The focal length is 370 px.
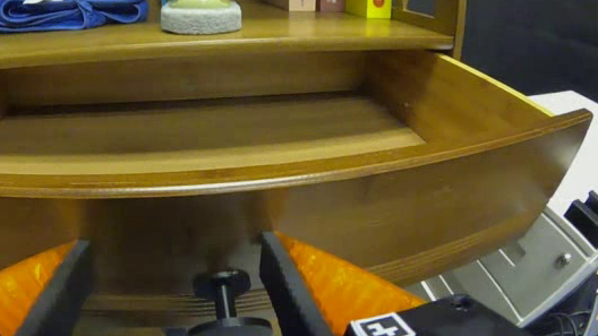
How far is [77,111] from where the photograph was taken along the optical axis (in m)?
0.385

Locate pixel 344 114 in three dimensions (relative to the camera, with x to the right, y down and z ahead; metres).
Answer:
(0.058, -0.072, 0.453)

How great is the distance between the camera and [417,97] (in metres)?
0.410

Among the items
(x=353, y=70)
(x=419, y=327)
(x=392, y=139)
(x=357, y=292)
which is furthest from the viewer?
(x=353, y=70)

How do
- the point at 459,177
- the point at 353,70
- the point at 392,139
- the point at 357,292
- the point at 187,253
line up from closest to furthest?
the point at 357,292 < the point at 187,253 < the point at 459,177 < the point at 392,139 < the point at 353,70

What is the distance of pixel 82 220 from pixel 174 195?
0.039 metres

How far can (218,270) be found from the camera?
0.160 m

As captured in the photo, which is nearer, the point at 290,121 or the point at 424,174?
the point at 424,174

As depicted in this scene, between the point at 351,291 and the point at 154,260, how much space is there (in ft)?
0.272

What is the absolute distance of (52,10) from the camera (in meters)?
0.288

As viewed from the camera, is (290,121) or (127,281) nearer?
(127,281)

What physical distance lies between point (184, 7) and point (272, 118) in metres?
0.186

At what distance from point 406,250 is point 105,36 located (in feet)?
1.014

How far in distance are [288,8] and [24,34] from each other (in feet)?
1.121

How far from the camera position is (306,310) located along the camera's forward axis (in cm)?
10.6

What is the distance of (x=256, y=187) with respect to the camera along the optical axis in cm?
13.7

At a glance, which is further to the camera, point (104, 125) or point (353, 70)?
point (353, 70)

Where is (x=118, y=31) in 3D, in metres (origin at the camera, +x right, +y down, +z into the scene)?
(-0.169, -0.150, 0.301)

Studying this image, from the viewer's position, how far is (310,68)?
0.467m

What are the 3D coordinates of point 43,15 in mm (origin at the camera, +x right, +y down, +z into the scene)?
(-259, -179, 286)

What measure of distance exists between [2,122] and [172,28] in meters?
0.264

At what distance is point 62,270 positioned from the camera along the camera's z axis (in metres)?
0.105

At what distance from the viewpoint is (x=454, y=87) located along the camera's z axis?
346 mm
